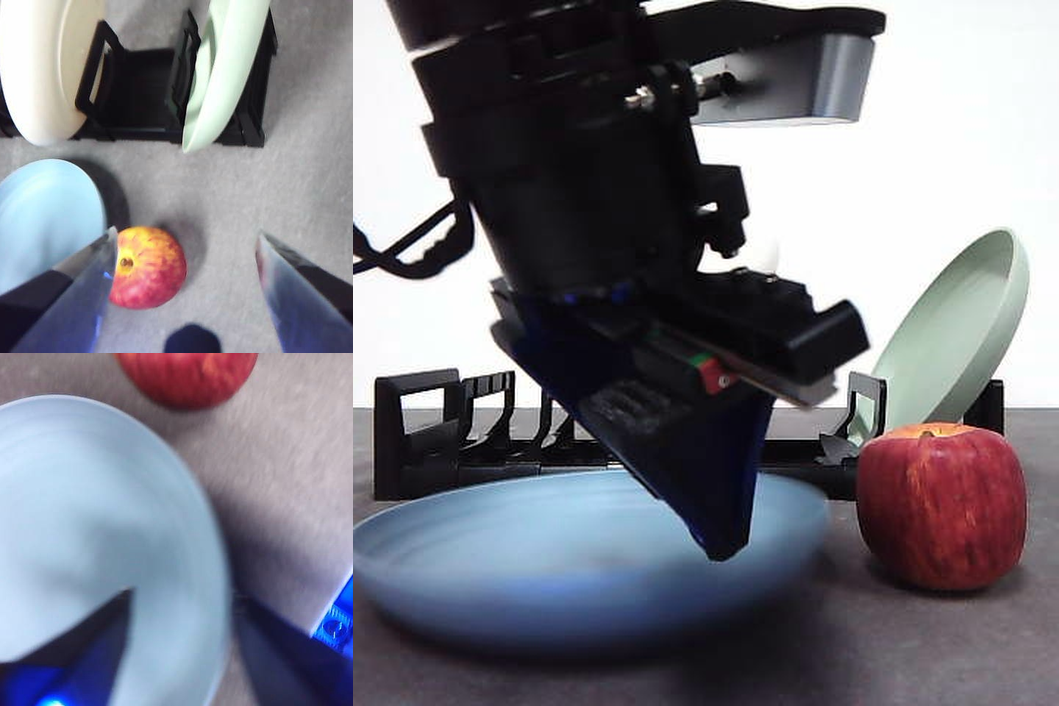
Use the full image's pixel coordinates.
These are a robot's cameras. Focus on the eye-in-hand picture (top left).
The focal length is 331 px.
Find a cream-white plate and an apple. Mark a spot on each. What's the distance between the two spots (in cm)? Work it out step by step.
Cream-white plate: at (46, 66), depth ≈ 26.2 cm
Apple: at (146, 266), depth ≈ 26.5 cm
Gap across the image ≈ 17.7 cm
Depth gap = 26.5 − 26.2 = 0.3 cm
Straight-line distance = √(gap across the image² + depth gap²) = √(17.7² + 0.3²) = 17.7 cm
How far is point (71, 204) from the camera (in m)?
0.387
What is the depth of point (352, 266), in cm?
27.0
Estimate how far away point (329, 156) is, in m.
0.302
